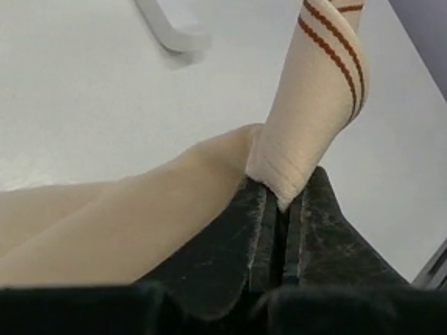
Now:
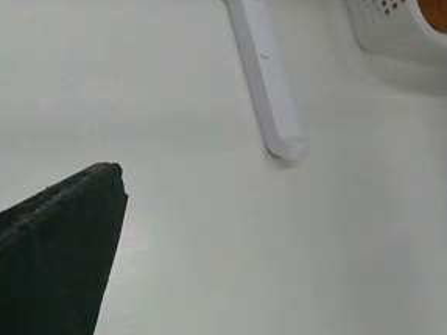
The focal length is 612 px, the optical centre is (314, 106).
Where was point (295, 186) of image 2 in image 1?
[204, 80]
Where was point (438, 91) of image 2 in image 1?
out of view
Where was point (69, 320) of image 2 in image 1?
on the gripper
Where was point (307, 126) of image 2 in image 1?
[201, 12]
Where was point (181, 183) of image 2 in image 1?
[70, 106]
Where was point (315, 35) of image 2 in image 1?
out of view
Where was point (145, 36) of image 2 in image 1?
out of view
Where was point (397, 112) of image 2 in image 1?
out of view
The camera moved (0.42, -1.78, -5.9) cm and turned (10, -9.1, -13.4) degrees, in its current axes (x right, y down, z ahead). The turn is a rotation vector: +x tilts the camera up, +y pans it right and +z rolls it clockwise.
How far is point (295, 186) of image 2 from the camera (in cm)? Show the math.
Same point in image 1: (204, 80)
Lens distortion: small
Without the rotation = (204, 80) rotated by (-10, 9.1, 13.4) degrees = (298, 173)
Disparity in y = 173 − 186 = -13 px
Pixels from centre = 173 − 106 = 67 px
Depth = (focal length × move down − pixels from centre × move ahead) ÷ disparity = (612 × (-1.78) − 67 × (-5.9)) ÷ (-13) = (-1089.36 − (-395.3)) ÷ (-13) = -694.06 ÷ (-13) = 53.4 cm
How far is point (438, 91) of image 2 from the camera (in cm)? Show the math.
Same point in image 1: out of view, so can't triangulate
Estimated depth ≈ 79.9 cm
